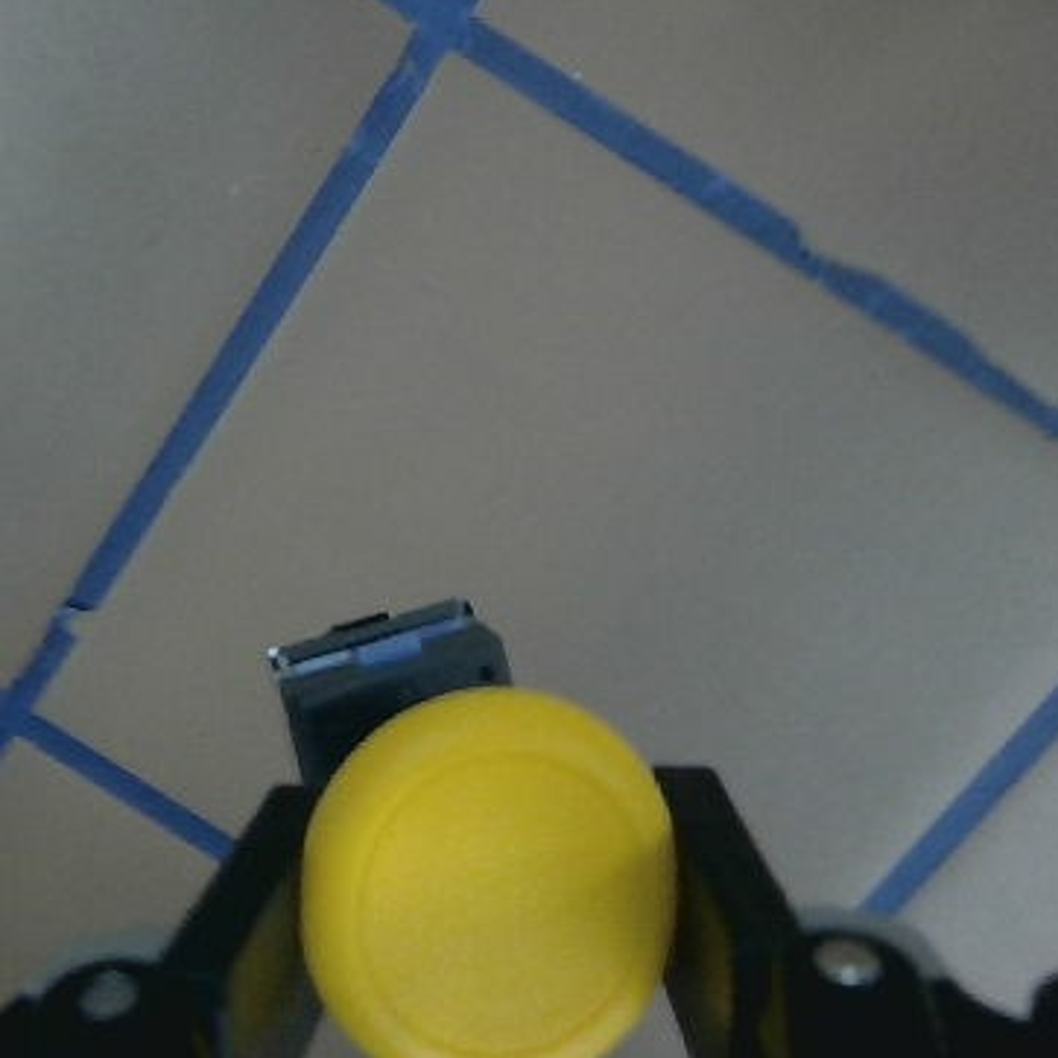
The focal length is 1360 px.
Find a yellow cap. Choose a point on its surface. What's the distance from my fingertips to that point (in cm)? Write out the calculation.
Where the fingertips would meet: pixel (480, 852), depth ≈ 16.0 cm
Yellow cap: pixel (486, 857), depth ≈ 13.8 cm
Forward = object depth − fingertip depth = 13.8 − 16.0 = -2.2 cm
Right of the fingertips ≈ -0.1 cm
Down from the fingertips ≈ -0.7 cm
Total distance = √(forward² + right² + down²) = √((-2.2)² + (-0.1)² + (-0.7)²) = 2.3 cm
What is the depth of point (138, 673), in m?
0.403
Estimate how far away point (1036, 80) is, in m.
0.329
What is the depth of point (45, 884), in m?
0.425
